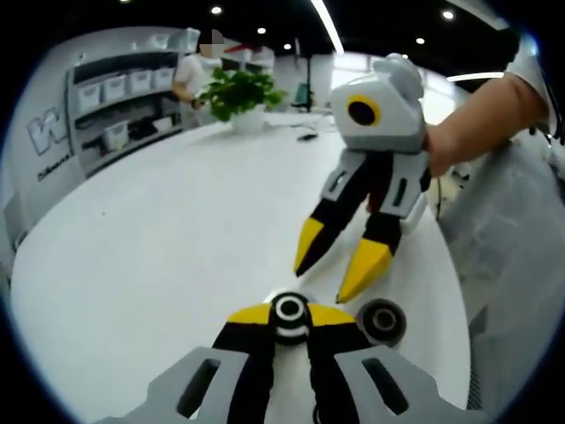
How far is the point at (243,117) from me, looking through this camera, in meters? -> ~0.683m
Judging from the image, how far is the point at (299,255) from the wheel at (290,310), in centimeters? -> ~4.8cm
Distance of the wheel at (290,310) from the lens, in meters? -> ~0.120m
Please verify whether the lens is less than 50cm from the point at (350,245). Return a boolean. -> true
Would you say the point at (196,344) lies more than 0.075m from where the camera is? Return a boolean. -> true
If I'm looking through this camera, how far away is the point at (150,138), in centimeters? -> ~161.9cm
